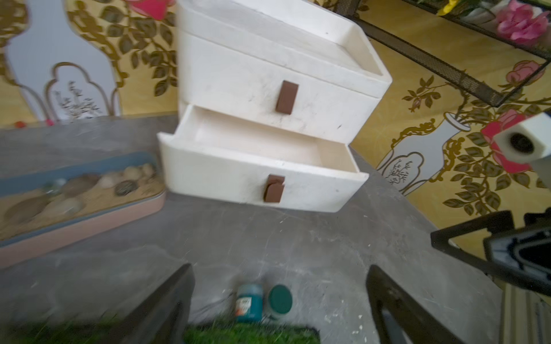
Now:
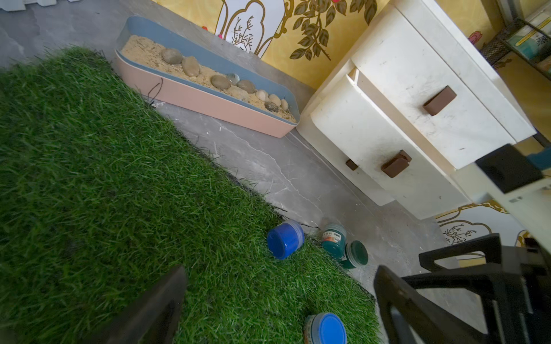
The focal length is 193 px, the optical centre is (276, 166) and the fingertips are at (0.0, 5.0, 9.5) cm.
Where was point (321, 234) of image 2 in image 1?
[234, 305]
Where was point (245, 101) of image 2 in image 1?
[74, 214]
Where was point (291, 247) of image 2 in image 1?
out of view
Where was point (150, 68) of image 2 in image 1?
out of view
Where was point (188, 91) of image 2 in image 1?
out of view
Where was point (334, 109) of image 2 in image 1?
[174, 172]
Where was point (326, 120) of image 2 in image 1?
[178, 184]
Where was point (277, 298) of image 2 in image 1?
out of view
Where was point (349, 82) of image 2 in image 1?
[164, 143]
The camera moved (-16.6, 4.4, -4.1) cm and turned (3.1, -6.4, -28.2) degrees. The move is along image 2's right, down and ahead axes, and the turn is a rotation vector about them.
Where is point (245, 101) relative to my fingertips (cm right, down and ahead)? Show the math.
In image 1: (74, 214)
Lens distortion: small
With the camera's turn undone = (74, 214) rotated by (-3.1, 6.4, 28.2) degrees = (113, 133)
Disparity in x = 113 - 245 = -132 px
Pixels from centre = 113 - 276 = -163 px
Depth = (focal length · move right - pixels from centre · move ahead) / disparity = (193 · (-16.6) - (-163) · (-4.1)) / (-132) = (-3203.8 - 668.3) / (-132) = -3872.1 / (-132) = 29.3 cm
Right of the camera ≈ -4.7 cm
Down from the camera ≈ -9.3 cm
From the fingertips = (right, down, depth) - fingertips = (-4.7, -9.3, 29.3) - (0.0, 5.0, 9.5) = (-4.7, -14.3, 19.8) cm
Would the fingertips close on that exact spot? no
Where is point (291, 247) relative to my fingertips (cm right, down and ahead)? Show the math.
In image 1: out of view, so can't triangulate
Depth by eye ≈ 21.4 cm
Right of the camera ≈ 1.6 cm
Down from the camera ≈ 8.4 cm
From the fingertips = (right, down, depth) - fingertips = (1.6, 8.4, 21.4) - (0.0, 5.0, 9.5) = (1.6, 3.4, 11.9) cm
Would the fingertips close on that exact spot? no
